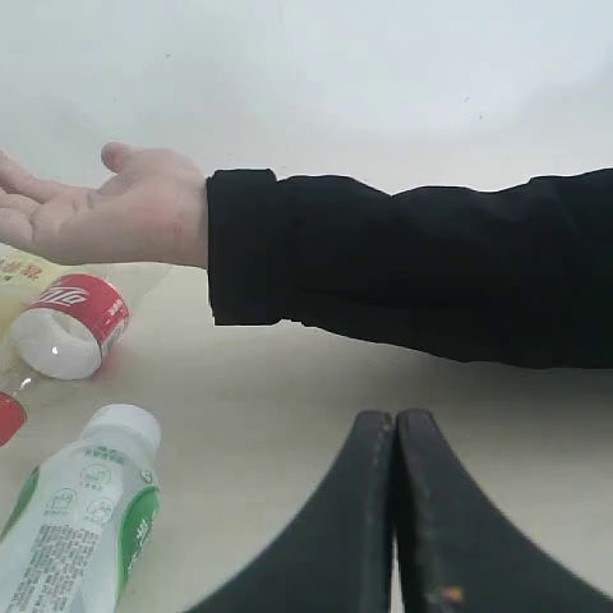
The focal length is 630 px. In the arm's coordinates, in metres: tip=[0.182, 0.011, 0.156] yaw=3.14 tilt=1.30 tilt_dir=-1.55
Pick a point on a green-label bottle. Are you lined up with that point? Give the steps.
Green-label bottle: pixel (74, 522)
Where the gripper would land if it went straight down: below the image
Error right in the image ≈ -0.140 m
Error up in the image ≈ 0.079 m
Image right, in the arm's axes = (cos(yaw), sin(yaw)) = (cos(3.14), sin(3.14)) = (-1.000, 0.002)
Image up, in the arm's axes = (-sin(yaw), cos(yaw)) = (-0.002, -1.000)
Move = error right × image right + error up × image up = -0.140 × (-1.000, 0.002) + 0.079 × (-0.002, -1.000) = (0.140, -0.079) m
Target = tip + move = (0.182, 0.011) + (0.140, -0.079) = (0.322, -0.068) m
Distance to move = √(0.140² + (-0.079)²) = 0.161 m
Lined up (within 0.02 m)? 0.161 ≥ 0.02, so no
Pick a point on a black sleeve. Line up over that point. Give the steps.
Black sleeve: pixel (489, 268)
Where the gripper would land if it went straight down: below the image
Error right in the image ≈ 0.045 m
Error up in the image ≈ 0.175 m
Image right, in the arm's axes = (cos(yaw), sin(yaw)) = (cos(3.14), sin(3.14)) = (-1.000, 0.002)
Image up, in the arm's axes = (-sin(yaw), cos(yaw)) = (-0.002, -1.000)
Move = error right × image right + error up × image up = 0.045 × (-1.000, 0.002) + 0.175 × (-0.002, -1.000) = (-0.045, -0.175) m
Target = tip + move = (0.182, 0.011) + (-0.045, -0.175) = (0.137, -0.164) m
Distance to move = √((-0.045)² + (-0.175)²) = 0.181 m
Lined up already (within 0.02 m)? 0.181 ≥ 0.02, so no
